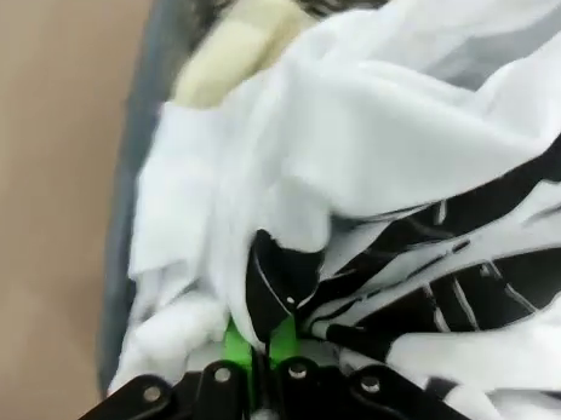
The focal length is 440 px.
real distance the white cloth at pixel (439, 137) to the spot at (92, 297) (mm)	237
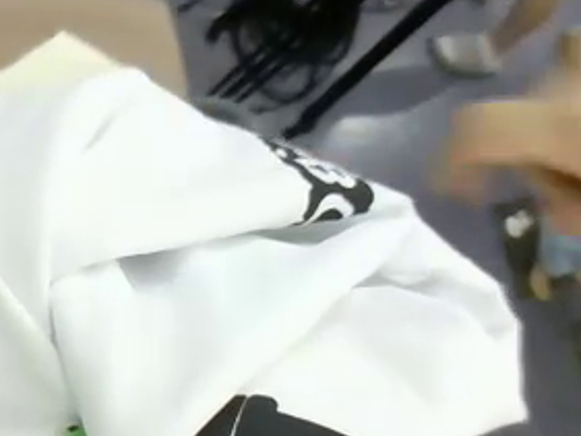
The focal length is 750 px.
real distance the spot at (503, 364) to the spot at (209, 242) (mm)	73
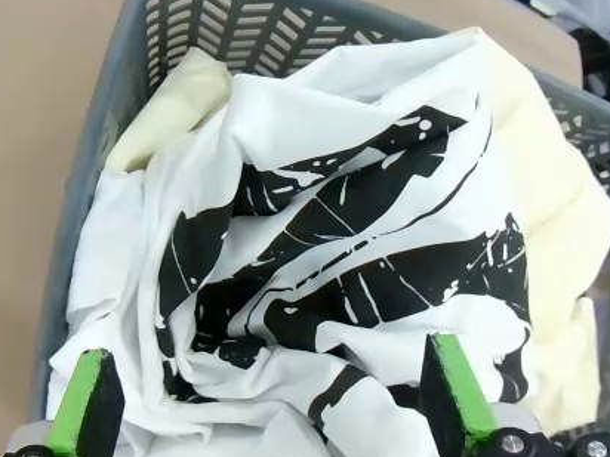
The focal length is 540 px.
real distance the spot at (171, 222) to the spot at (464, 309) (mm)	105
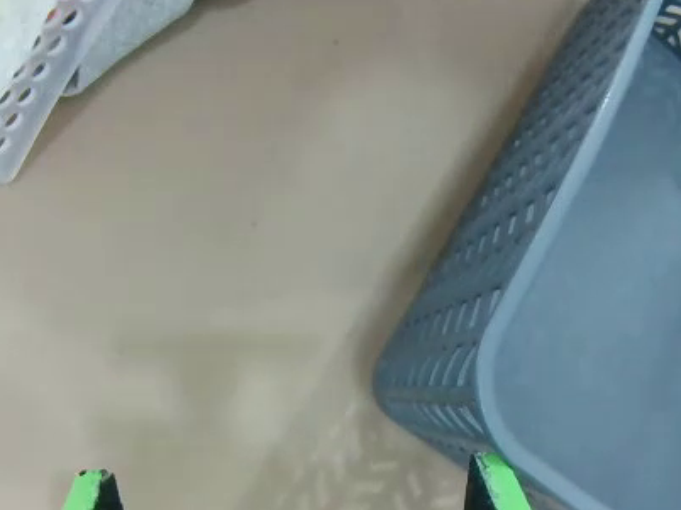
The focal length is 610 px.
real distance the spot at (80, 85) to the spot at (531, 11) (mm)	235
